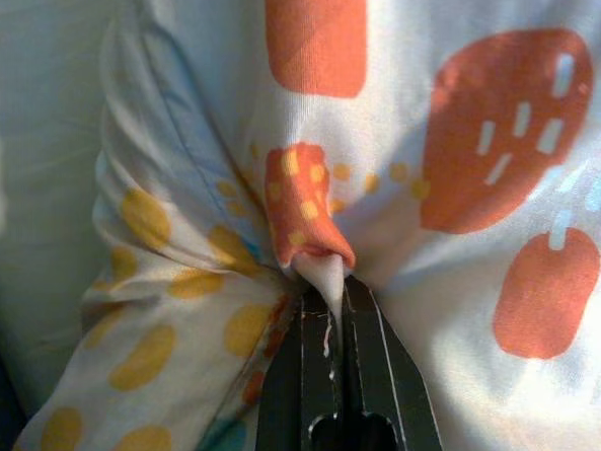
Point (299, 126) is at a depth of 7.3 cm.
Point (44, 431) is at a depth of 9.4 cm.
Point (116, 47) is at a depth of 8.9 cm.
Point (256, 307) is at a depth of 10.0 cm.
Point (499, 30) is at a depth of 7.0 cm.
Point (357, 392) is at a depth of 7.0 cm.
